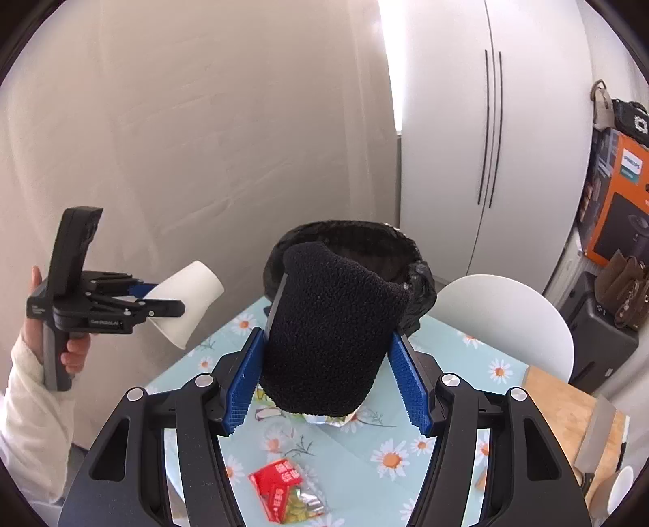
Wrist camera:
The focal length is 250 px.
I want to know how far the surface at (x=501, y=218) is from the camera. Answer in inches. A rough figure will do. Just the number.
39
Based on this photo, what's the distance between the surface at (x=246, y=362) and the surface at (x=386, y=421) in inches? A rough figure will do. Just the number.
14
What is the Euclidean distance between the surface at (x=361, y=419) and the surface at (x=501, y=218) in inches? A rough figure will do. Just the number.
46
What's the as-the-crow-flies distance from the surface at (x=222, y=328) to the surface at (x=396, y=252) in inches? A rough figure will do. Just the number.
16
